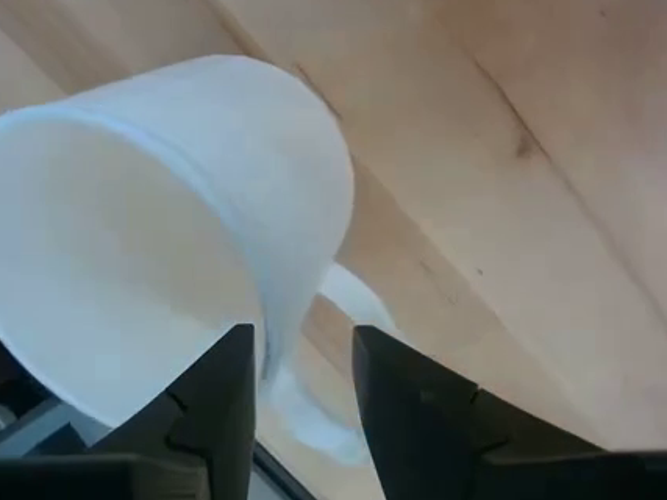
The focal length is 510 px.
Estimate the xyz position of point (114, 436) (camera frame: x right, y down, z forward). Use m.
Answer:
(-0.026, 0.022, 0.058)

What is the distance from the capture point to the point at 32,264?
0.128 m

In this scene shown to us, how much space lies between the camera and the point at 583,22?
5.60 inches

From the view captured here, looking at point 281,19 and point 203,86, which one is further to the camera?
point 281,19

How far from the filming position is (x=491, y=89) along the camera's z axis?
15.5 centimetres

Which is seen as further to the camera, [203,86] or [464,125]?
[464,125]

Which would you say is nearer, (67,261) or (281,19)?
(67,261)

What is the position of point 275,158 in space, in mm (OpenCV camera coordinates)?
(-13, -21, 115)

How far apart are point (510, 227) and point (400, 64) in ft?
0.205

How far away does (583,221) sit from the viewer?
0.166 metres

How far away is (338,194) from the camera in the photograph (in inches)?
5.76

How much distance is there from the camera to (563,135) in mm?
156

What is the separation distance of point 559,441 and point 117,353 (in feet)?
0.384

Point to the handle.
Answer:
(336,317)

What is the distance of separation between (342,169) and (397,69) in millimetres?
35

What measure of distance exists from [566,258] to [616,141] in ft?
0.127

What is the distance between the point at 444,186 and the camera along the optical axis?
6.79 inches

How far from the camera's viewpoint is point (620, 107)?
14.9 centimetres
